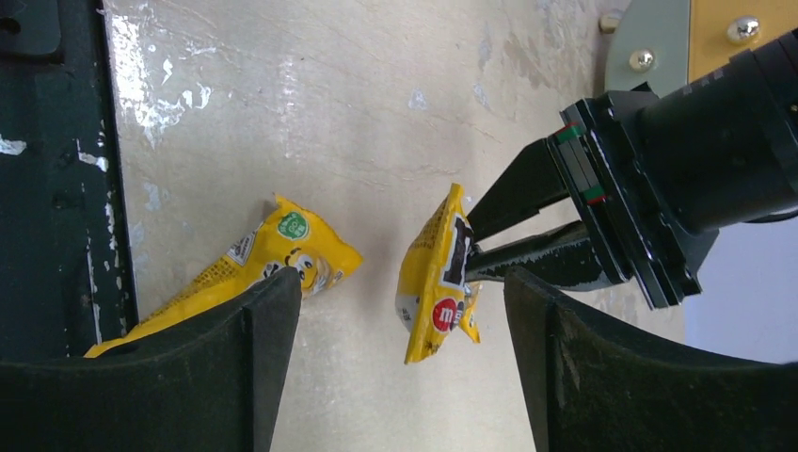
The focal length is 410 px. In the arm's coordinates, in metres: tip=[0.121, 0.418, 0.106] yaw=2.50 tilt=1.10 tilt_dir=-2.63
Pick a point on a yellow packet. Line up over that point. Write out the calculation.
Yellow packet: pixel (295, 242)
Going straight down, the gripper lands at: (314, 269)
Error right in the picture ≈ -0.012 m
Error up in the picture ≈ 0.014 m
Picture right, in the arm's axes = (cos(yaw), sin(yaw)) = (cos(2.50), sin(2.50)) = (-0.801, 0.598)
Picture up, in the arm's axes = (-sin(yaw), cos(yaw)) = (-0.598, -0.801)
Move = error right × picture right + error up × picture up = -0.012 × (-0.801, 0.598) + 0.014 × (-0.598, -0.801) = (0.001, -0.018) m
New position = tip + move = (0.121, 0.418) + (0.001, -0.018) = (0.122, 0.400) m
Length of the move = √(0.001² + (-0.018)²) = 0.018 m
Already lined up (within 0.02 m)? 0.018 < 0.02, so yes
